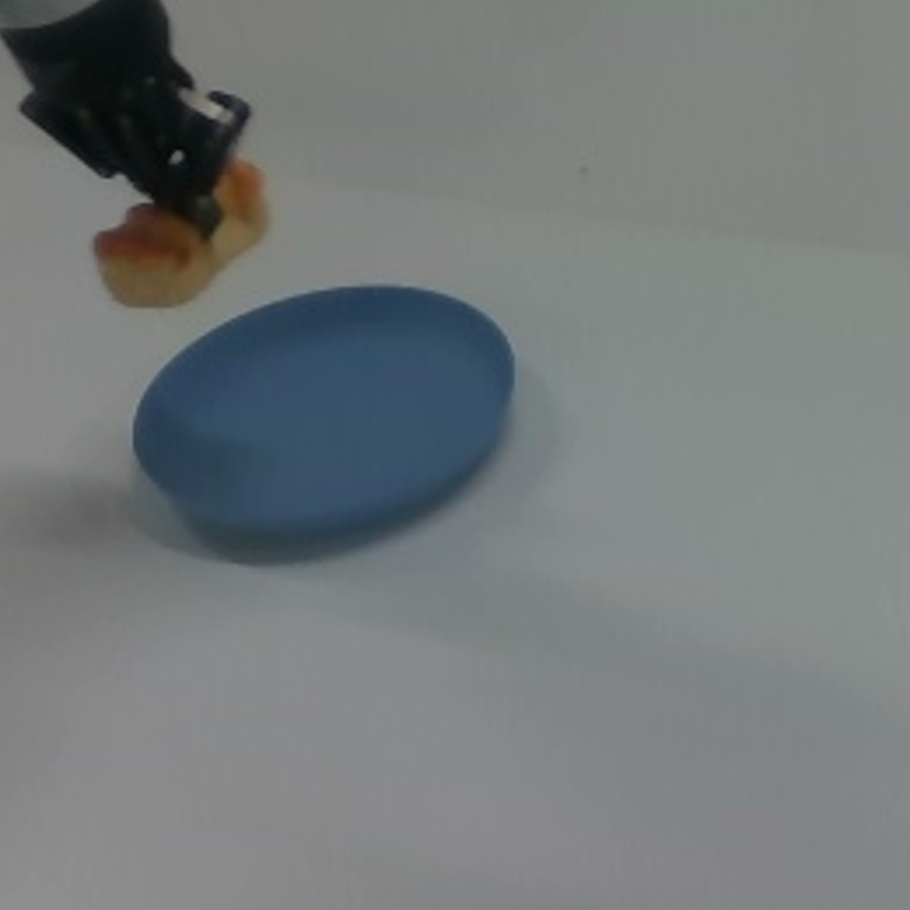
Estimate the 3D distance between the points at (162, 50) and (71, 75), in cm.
4.6
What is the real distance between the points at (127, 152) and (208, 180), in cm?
4.7
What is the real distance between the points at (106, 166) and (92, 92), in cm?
9.6
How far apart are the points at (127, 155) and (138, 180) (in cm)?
2.0
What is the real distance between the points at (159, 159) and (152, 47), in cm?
7.1
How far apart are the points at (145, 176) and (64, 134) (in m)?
0.046
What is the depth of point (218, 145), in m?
1.035
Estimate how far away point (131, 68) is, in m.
1.006
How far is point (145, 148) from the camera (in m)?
1.056
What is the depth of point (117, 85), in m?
1.007
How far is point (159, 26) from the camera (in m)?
1.016
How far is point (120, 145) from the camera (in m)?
1.072
